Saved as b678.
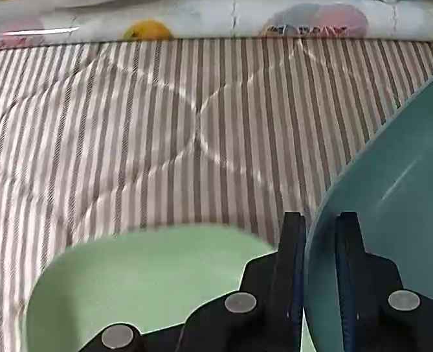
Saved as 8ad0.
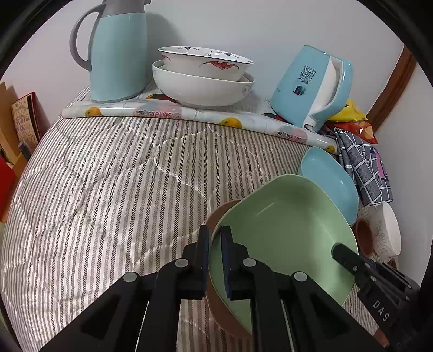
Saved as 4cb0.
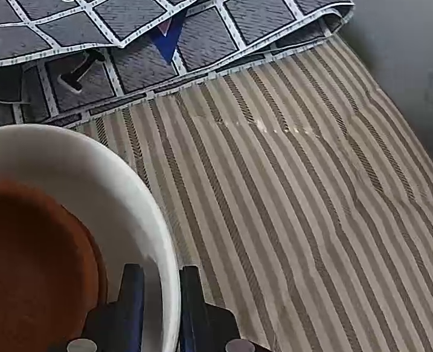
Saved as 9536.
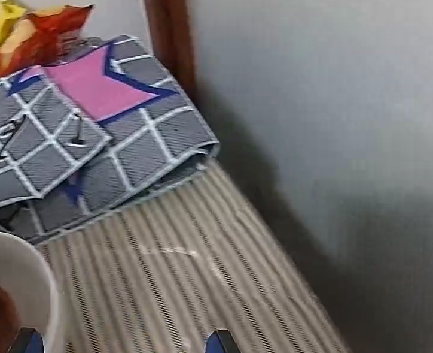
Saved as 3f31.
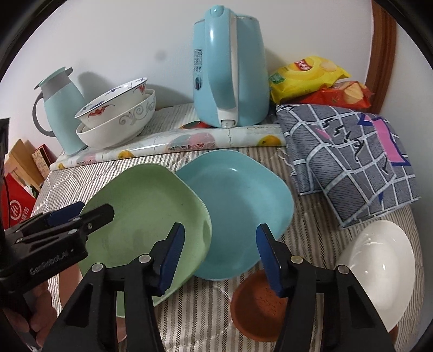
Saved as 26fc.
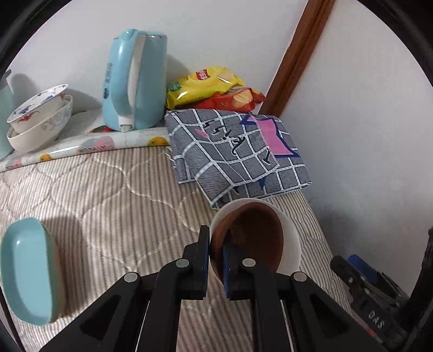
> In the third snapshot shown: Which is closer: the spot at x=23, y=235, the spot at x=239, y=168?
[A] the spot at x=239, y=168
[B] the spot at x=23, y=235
B
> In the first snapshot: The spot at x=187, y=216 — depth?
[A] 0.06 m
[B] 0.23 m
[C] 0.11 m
B
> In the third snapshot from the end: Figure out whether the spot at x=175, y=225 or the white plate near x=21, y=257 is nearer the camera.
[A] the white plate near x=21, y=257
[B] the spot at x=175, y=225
A
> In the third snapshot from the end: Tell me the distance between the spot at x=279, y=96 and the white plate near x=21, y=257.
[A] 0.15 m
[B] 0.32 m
B
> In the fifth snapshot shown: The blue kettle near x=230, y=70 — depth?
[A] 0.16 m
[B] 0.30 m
A
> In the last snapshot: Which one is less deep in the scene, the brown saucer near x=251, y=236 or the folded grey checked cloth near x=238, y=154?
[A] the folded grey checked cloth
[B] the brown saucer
B
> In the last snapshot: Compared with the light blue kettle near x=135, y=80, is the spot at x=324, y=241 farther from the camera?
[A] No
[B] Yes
B
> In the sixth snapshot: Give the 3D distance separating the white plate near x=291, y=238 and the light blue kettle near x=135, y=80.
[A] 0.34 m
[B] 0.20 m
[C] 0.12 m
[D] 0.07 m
A
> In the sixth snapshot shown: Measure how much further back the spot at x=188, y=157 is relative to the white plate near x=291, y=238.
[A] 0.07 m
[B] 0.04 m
B
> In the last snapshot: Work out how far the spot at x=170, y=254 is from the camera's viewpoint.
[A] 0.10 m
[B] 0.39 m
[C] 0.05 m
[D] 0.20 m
D
